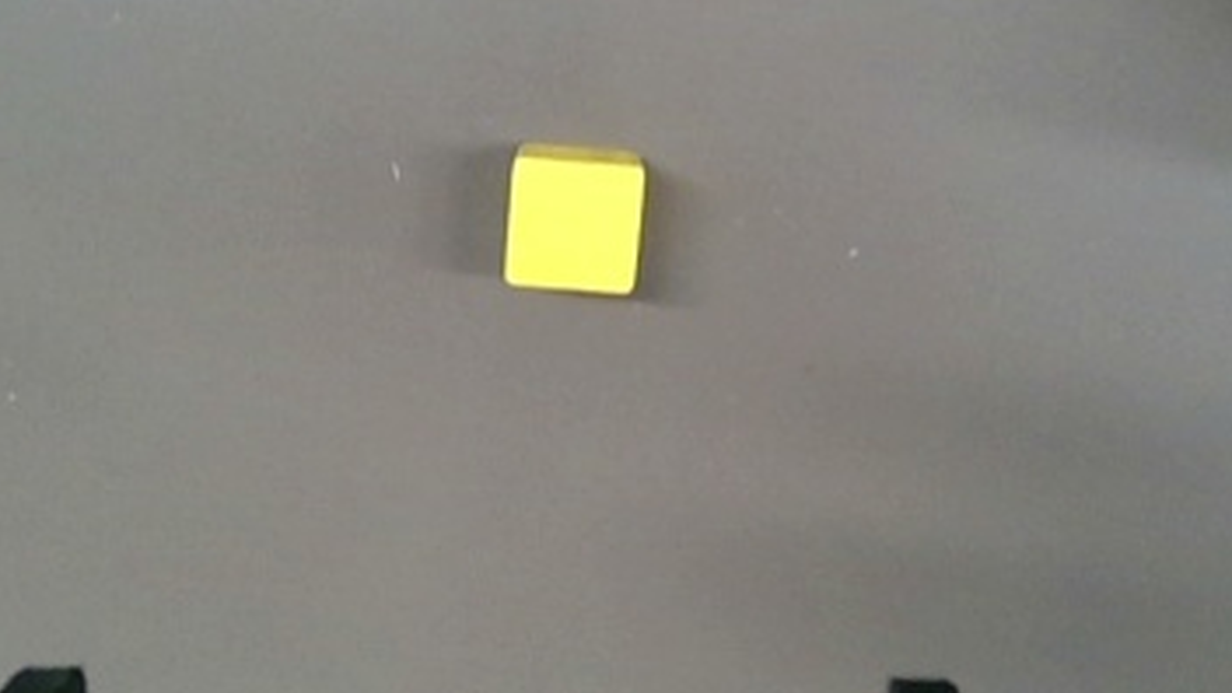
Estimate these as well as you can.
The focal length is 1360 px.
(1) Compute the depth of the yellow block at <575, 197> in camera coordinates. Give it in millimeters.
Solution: Around 517 millimeters
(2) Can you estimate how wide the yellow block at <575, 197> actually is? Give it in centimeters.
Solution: Around 4.9 centimeters
